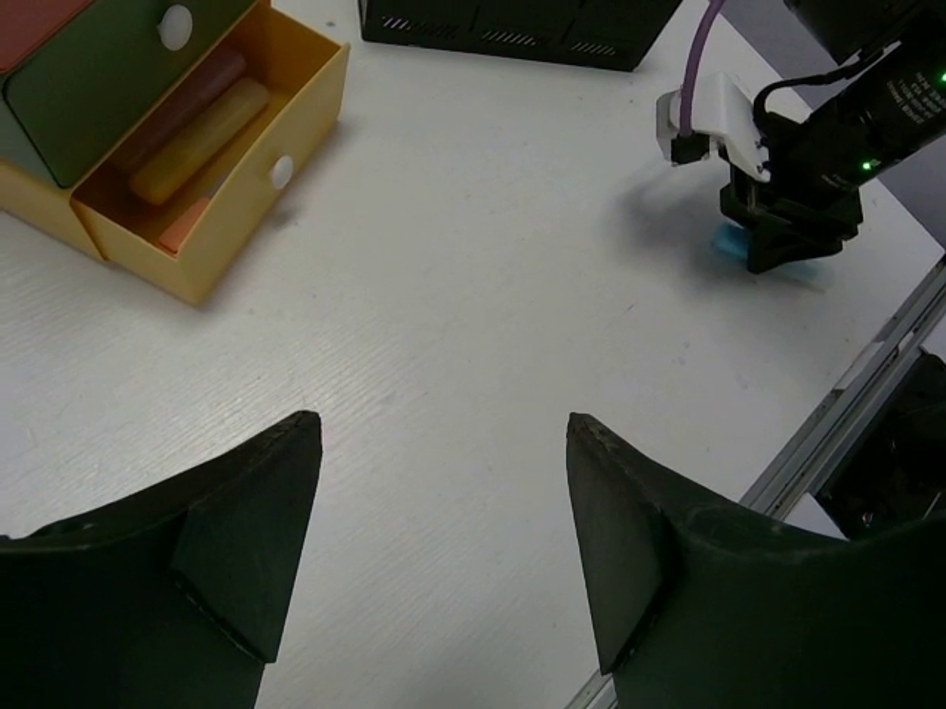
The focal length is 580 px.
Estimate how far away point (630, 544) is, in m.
0.09
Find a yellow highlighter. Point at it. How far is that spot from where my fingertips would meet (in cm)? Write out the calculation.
Where the fingertips would meet: pixel (441, 425), depth ≈ 14.9 cm
Yellow highlighter: pixel (185, 154), depth ≈ 36.4 cm
Forward = object depth - fingertip depth = 36.4 - 14.9 = 21.5 cm
Right of the fingertips ≈ -16.9 cm
Down from the fingertips ≈ -14.7 cm
Total distance = √(forward² + right² + down²) = √(21.5² + (-16.9)² + (-14.7)²) = 31.0 cm
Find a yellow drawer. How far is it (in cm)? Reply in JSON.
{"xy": [300, 65], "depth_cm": 39.5}
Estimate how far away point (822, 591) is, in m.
0.05
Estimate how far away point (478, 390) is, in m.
0.39
